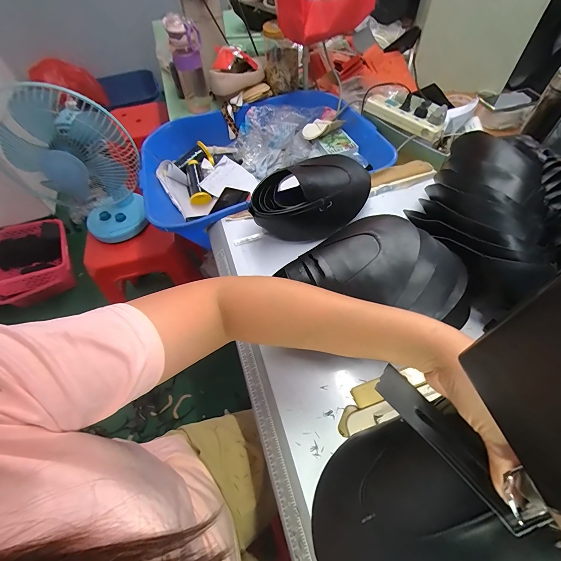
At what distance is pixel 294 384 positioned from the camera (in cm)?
43.6

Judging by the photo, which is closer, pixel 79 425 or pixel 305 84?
pixel 79 425

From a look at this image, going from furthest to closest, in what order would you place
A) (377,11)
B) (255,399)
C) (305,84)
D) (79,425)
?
1. (377,11)
2. (305,84)
3. (255,399)
4. (79,425)

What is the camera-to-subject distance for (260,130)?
951mm

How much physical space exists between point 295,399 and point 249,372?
3.37 inches

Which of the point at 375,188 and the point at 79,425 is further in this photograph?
the point at 375,188

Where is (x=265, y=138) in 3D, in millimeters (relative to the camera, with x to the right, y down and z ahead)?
(-47, -460, 948)

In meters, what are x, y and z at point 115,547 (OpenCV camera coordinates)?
(-0.108, 0.175, 0.192)

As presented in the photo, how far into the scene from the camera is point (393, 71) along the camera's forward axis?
1.022 m

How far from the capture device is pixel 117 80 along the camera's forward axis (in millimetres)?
2180

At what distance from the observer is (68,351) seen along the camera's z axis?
0.670 ft

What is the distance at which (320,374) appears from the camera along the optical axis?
0.444 meters

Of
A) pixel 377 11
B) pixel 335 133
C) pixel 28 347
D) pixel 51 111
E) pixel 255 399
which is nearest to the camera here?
pixel 28 347

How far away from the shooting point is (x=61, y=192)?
0.863m

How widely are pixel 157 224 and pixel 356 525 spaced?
0.608 meters

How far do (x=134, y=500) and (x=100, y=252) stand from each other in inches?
35.86

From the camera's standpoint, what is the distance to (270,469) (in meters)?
0.394

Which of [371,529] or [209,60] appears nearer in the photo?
[371,529]

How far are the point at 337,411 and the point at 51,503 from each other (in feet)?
1.068

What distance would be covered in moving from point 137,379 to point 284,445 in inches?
9.68

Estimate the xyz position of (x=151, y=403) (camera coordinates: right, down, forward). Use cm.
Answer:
(-50.1, 48.0, 114.3)

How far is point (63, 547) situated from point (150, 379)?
10.7cm

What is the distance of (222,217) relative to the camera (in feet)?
2.090
